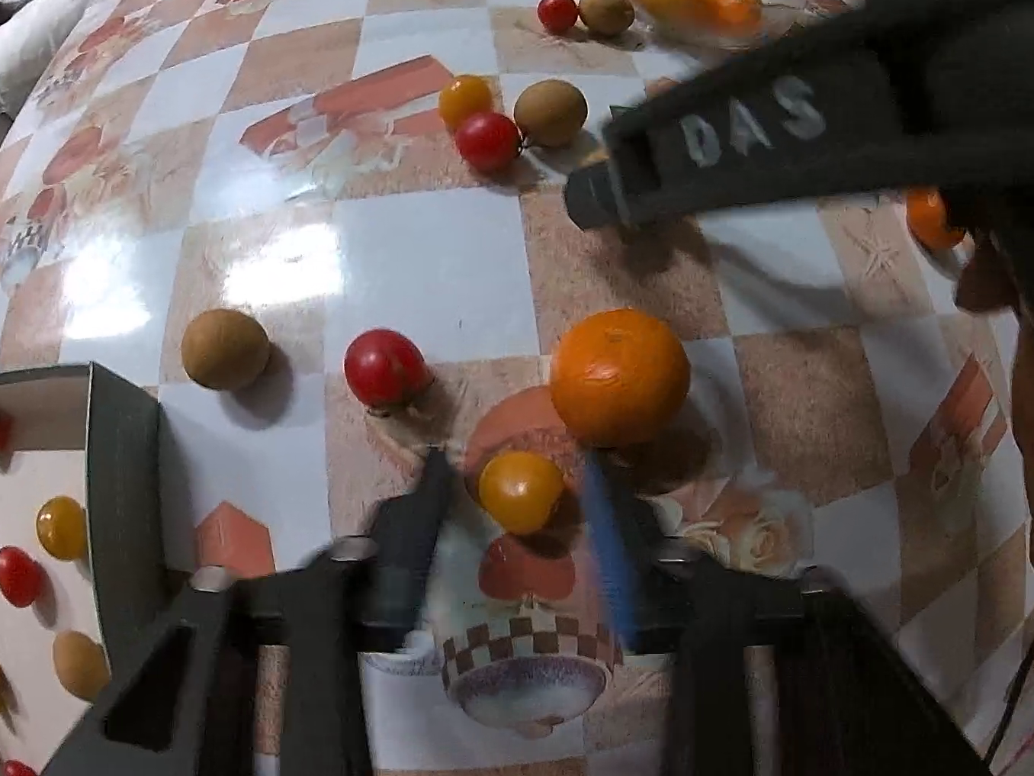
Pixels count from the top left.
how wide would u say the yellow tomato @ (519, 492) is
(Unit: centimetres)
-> 2.2 cm
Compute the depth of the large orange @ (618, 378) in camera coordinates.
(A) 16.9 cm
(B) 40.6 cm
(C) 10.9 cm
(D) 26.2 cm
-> C
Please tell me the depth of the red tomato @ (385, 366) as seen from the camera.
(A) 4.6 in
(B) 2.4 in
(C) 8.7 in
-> A
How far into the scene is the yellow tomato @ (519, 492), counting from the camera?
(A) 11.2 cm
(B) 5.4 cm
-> A
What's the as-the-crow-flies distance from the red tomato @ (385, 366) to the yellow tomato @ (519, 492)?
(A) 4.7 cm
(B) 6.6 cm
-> A
